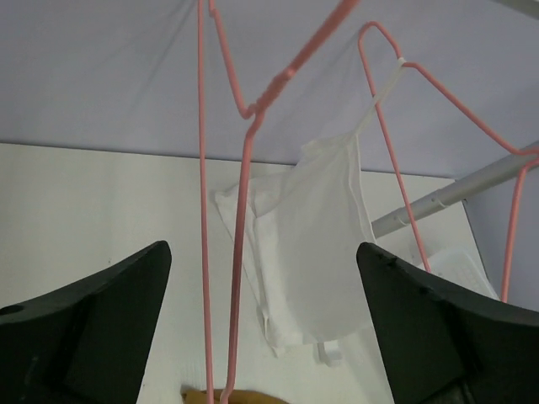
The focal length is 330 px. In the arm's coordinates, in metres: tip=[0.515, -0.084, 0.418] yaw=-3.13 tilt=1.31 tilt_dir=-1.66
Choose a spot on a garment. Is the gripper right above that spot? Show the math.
Garment: at (324, 252)
Going straight down, the gripper lands at: (163, 320)
Error right in the picture ≈ 0.195 m
Error up in the picture ≈ 0.091 m
Picture right, in the arm's axes = (cos(yaw), sin(yaw)) = (cos(-3.13), sin(-3.13)) = (-1.000, -0.012)
Picture up, in the arm's axes = (-sin(yaw), cos(yaw)) = (0.012, -1.000)
Move = error right × picture right + error up × picture up = 0.195 × (-1.000, -0.012) + 0.091 × (0.012, -1.000) = (-0.194, -0.093) m
New position = tip + move = (0.515, -0.084) + (-0.194, -0.093) = (0.321, -0.177) m
Distance to move = √((-0.194)² + (-0.093)²) = 0.215 m
Lined up (within 0.02 m)? 0.215 ≥ 0.02, so no
